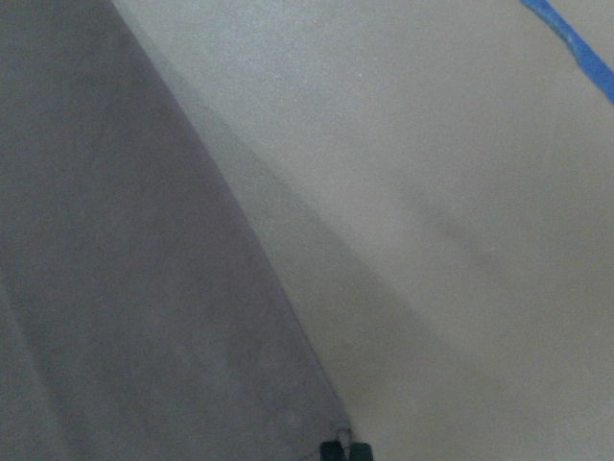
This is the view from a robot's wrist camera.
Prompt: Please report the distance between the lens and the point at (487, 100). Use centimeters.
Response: The point at (487, 100) sits 20.7 centimeters from the camera.

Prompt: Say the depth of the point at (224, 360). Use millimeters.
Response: The camera sees the point at (224, 360) at a depth of 189 millimeters.

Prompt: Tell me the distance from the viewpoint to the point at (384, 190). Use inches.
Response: The point at (384, 190) appears at a camera distance of 8.1 inches.

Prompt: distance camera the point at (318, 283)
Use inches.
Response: In camera coordinates, the point at (318, 283) has a depth of 8.0 inches.

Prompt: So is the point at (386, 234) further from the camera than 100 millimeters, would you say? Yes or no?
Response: Yes.

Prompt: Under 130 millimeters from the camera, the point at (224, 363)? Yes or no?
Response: No.

